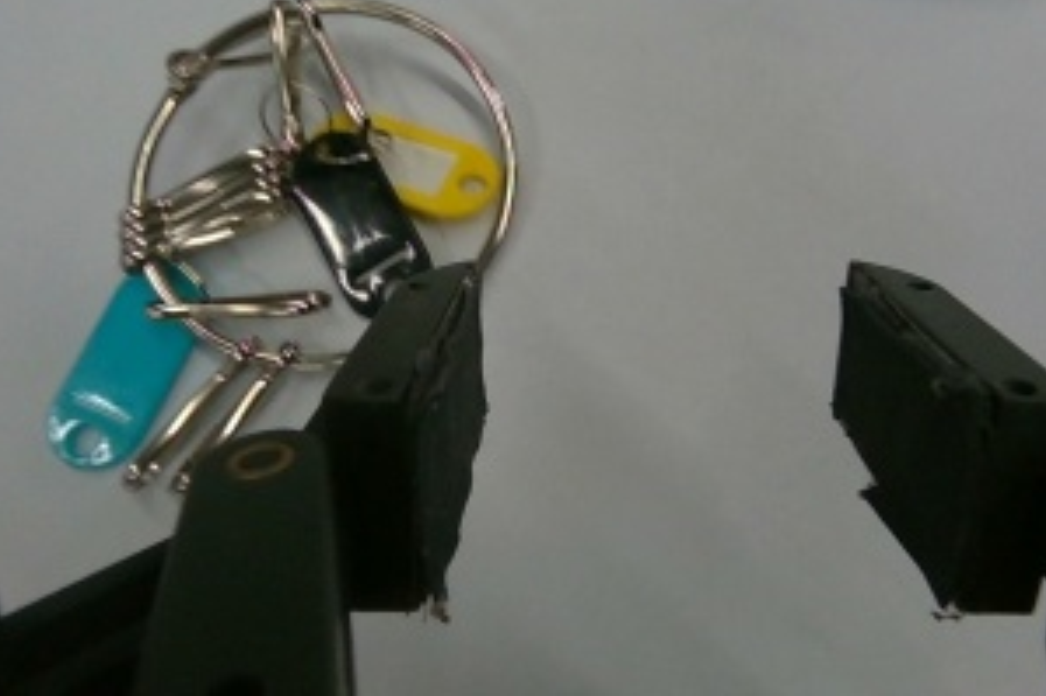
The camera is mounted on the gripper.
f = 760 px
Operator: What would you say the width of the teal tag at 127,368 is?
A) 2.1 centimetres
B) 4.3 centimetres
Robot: A
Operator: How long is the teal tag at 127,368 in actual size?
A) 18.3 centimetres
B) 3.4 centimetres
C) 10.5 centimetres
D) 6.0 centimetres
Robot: B
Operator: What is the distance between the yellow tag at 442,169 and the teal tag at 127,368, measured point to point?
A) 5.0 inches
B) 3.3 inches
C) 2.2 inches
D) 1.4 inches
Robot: B
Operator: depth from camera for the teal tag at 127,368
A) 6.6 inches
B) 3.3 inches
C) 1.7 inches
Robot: A
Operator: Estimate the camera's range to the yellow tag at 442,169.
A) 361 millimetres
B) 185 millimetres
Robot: B
